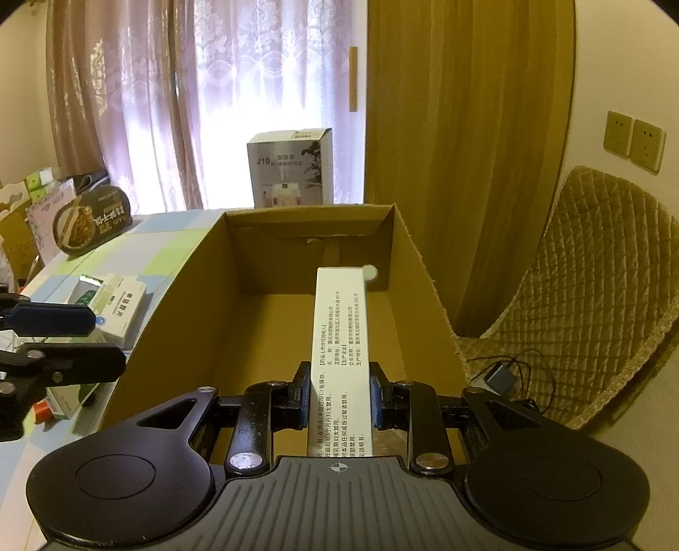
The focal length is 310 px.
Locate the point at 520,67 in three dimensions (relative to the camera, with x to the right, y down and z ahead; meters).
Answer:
(0.401, -0.499, 0.479)

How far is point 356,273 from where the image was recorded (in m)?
0.163

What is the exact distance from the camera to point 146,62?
102.6 cm

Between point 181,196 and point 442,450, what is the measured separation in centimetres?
171.7

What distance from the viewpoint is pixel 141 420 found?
0.214 ft

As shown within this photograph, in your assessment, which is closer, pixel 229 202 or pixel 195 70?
pixel 195 70

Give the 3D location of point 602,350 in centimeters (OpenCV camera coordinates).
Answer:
(47.5, 10.2, 41.7)

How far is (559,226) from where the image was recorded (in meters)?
0.567

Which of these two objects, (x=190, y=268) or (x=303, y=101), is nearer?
(x=190, y=268)

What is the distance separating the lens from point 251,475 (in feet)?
0.174

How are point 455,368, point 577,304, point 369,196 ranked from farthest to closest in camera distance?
point 369,196 → point 577,304 → point 455,368

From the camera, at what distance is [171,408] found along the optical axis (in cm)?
7.6

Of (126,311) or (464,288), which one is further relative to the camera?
(464,288)

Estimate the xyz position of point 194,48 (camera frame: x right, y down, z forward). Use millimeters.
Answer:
(-662, -1134, 1031)

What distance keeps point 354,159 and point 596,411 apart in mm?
1313

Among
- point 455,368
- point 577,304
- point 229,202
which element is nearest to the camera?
point 455,368

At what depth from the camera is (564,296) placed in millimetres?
552

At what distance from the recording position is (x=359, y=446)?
0.344 ft

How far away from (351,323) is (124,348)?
367 mm

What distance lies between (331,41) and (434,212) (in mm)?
1006

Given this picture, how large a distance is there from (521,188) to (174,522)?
841 mm

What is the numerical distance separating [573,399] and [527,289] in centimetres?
30.8

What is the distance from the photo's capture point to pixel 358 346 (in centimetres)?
13.3
